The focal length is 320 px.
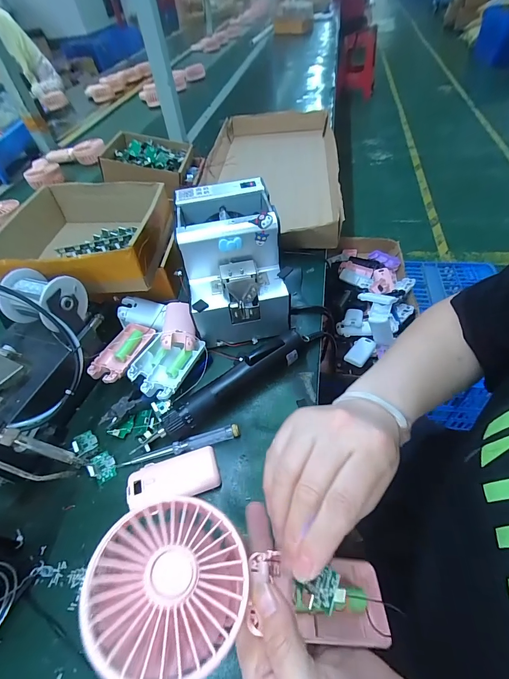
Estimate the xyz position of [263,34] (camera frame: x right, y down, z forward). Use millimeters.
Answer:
(54, -1791, 1873)

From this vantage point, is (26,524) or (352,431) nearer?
(352,431)

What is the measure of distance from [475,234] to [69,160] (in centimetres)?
195.1

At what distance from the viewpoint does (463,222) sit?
183.0 centimetres

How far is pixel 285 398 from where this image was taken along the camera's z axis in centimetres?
39.3

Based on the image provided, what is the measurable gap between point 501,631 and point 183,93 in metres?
1.611

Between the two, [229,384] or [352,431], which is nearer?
[352,431]

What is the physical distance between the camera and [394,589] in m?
0.301

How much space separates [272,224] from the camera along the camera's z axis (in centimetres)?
38.2

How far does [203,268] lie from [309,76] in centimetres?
142.9

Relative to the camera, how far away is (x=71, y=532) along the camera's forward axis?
320 mm

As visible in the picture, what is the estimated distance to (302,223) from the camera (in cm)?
113.6

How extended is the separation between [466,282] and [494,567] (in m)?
0.955

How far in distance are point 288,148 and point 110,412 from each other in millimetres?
800

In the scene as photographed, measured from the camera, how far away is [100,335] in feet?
1.586

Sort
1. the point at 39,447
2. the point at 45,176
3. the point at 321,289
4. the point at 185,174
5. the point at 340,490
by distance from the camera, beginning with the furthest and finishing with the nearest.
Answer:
the point at 45,176 → the point at 185,174 → the point at 321,289 → the point at 39,447 → the point at 340,490

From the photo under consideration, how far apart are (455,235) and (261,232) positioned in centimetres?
182.6

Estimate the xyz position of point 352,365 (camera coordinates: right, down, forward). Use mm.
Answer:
(223, 60, 724)

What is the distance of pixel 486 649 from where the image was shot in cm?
18.3

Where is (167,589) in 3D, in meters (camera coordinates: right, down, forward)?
(-0.046, 0.133, 0.170)

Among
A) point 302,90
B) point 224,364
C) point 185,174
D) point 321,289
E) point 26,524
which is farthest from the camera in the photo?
point 302,90

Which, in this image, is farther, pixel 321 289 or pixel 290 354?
pixel 321 289

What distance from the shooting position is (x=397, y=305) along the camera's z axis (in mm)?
837
